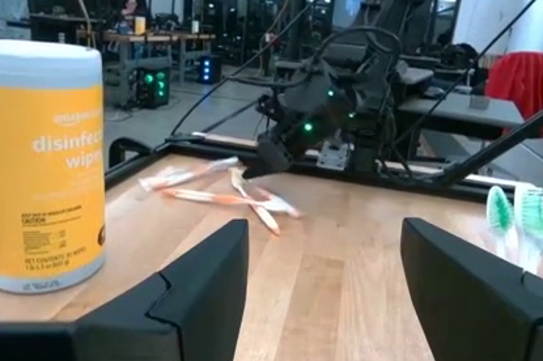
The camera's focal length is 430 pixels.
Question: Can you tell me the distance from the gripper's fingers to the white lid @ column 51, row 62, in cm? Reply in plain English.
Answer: The separation between the fingertips and the white lid @ column 51, row 62 measures 30.4 centimeters.

